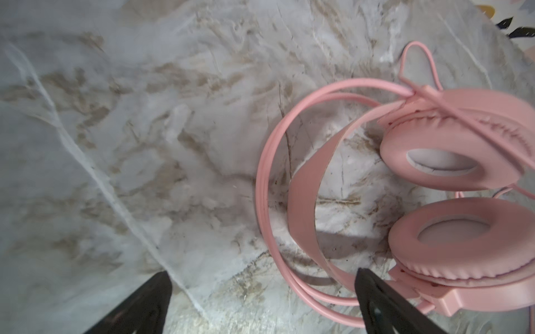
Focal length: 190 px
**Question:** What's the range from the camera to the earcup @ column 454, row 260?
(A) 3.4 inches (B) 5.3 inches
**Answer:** B

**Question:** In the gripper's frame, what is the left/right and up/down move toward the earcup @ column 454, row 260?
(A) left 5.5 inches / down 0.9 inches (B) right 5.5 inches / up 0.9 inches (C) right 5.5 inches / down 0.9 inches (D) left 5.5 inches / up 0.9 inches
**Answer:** C

